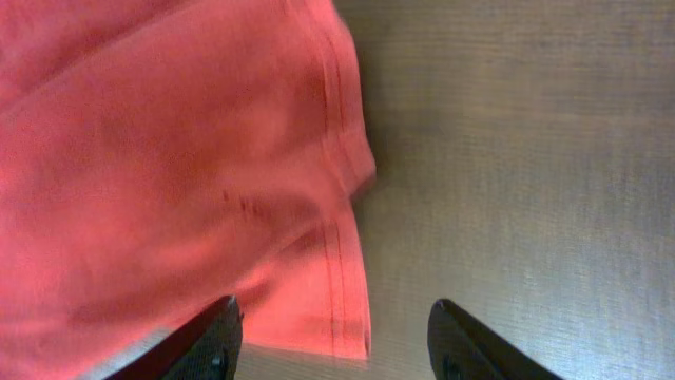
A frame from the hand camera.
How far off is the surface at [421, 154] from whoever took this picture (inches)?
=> 5.5 inches.
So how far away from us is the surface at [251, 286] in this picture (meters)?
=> 0.156 meters.
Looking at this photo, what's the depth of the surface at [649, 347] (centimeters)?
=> 12.1 centimeters.
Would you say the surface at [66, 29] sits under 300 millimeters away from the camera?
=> Yes.
